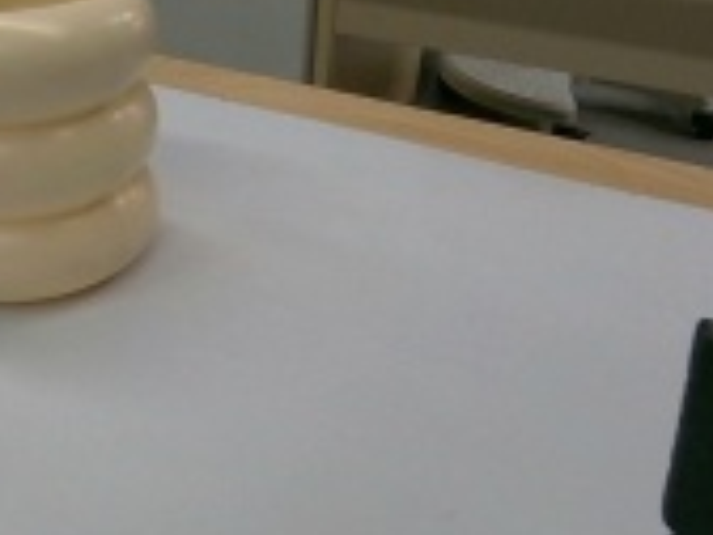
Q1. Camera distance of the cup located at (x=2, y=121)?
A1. About 26.5cm

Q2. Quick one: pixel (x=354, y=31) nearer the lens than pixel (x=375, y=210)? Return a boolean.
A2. False

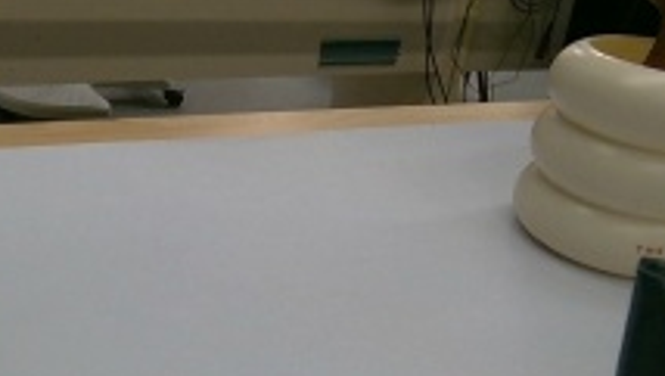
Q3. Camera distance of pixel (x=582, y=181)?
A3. About 34.5cm

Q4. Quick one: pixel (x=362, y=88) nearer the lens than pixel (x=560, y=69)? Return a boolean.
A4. False

